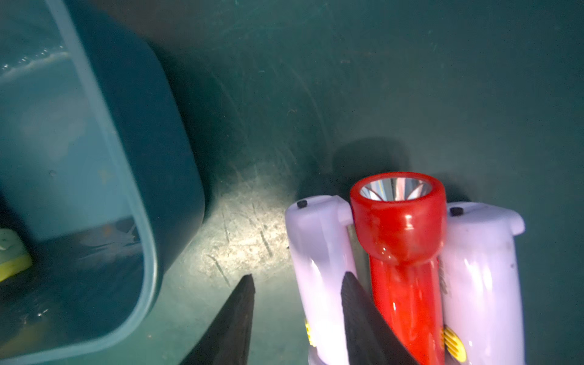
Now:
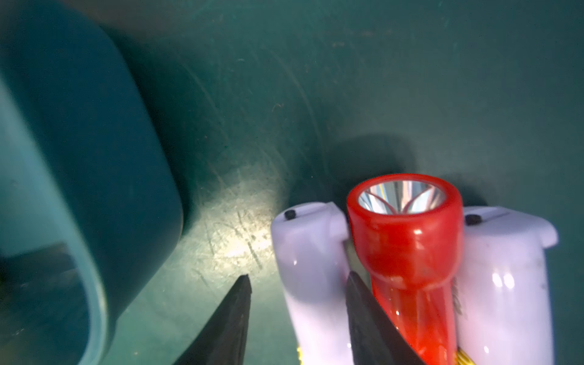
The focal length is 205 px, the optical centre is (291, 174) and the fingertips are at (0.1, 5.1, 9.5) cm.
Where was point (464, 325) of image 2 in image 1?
[449, 302]
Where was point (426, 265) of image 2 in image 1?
[415, 244]
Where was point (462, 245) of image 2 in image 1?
[446, 229]
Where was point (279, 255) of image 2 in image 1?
[292, 238]
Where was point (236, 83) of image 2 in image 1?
[256, 90]
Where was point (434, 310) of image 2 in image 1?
[422, 283]
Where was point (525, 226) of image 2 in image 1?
[498, 216]
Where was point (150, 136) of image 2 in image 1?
[181, 134]
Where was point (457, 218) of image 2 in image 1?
[441, 205]
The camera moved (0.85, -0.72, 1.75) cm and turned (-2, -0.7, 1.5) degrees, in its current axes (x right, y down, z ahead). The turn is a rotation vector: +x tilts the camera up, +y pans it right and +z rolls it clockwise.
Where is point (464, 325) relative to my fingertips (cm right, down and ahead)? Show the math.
Same point in image 1: (449, 302)
Lens distortion: small
Corrected for the turn = (449, 302) rotated by (2, 0.7, -1.5) degrees = (453, 289)
Disparity in y = 289 − 325 = -36 px
Pixels from centre = 289 − 174 = 115 px
Depth = (focal length × move down − pixels from centre × move ahead) ÷ disparity = (205 × (-0.72) − 115 × 1.75) ÷ (-36) = (-147.6 − 201.25) ÷ (-36) = -348.85 ÷ (-36) = 9.7 cm
Right of the camera ≈ 8.2 cm
Down from the camera ≈ 6.7 cm
Offset = (right, down, depth) − fingertips = (8.2, 6.7, 9.7) − (0.1, 5.1, 9.5) = (8.1, 1.6, 0.2) cm
Between the fingers? no
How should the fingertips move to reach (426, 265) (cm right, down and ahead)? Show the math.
Same point in image 1: (415, 244)
Lens distortion: small
Corrected for the turn = (415, 244) rotated by (2, 0.7, -1.5) degrees = (419, 233)
Disparity in y = 233 − 265 = -32 px
Pixels from centre = 233 − 174 = 59 px
Depth = (focal length × move down − pixels from centre × move ahead) ÷ disparity = (205 × (-0.72) − 59 × 1.75) ÷ (-32) = (-147.6 − 103.25) ÷ (-32) = -250.85 ÷ (-32) = 7.8 cm
Right of the camera ≈ 5.2 cm
Down from the camera ≈ 3.3 cm
Offset = (right, down, depth) − fingertips = (5.2, 3.3, 7.8) − (0.1, 5.1, 9.5) = (5.1, -1.8, -1.7) cm
Between the fingers? no
